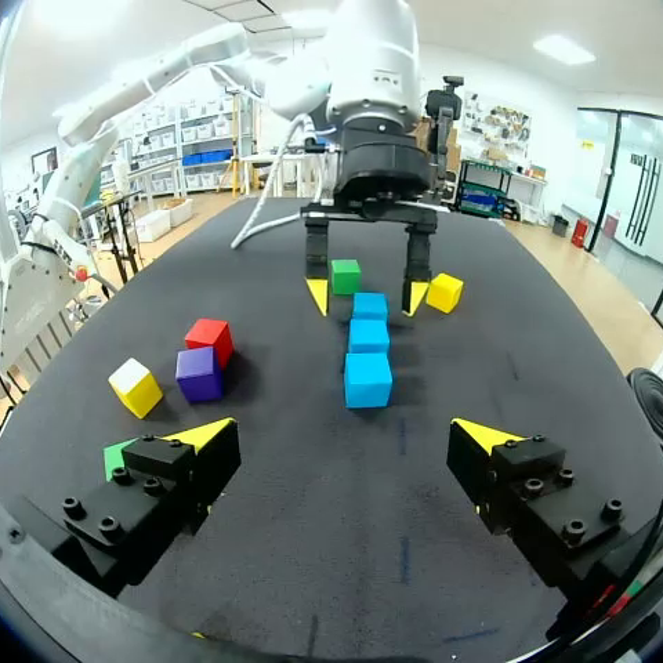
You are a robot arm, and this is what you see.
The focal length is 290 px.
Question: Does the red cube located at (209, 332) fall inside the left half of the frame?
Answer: yes

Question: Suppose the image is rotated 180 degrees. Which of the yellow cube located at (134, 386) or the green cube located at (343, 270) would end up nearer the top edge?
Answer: the yellow cube

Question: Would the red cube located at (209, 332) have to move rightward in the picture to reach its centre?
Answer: yes

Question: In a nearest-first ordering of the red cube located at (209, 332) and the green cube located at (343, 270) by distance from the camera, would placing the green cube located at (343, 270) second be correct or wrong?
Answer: correct

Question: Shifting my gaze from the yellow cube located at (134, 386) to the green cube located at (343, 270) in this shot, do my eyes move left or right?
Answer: right

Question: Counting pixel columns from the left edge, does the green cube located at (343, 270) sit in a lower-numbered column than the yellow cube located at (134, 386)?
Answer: no

